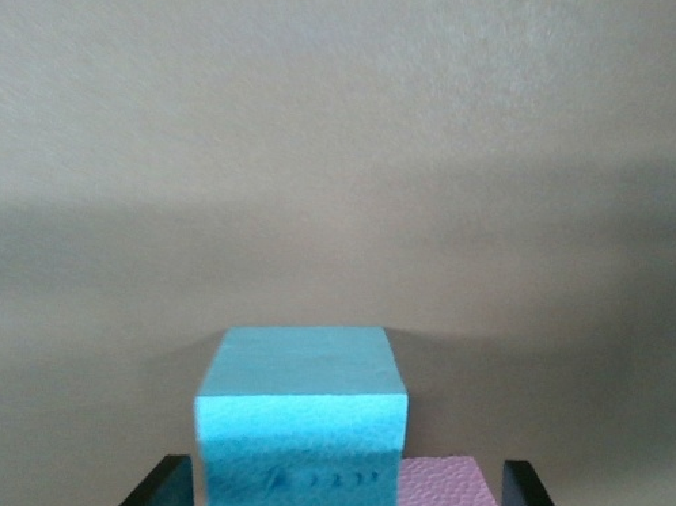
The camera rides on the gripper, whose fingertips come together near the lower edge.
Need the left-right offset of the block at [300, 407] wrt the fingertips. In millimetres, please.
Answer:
Left: 12 millimetres.
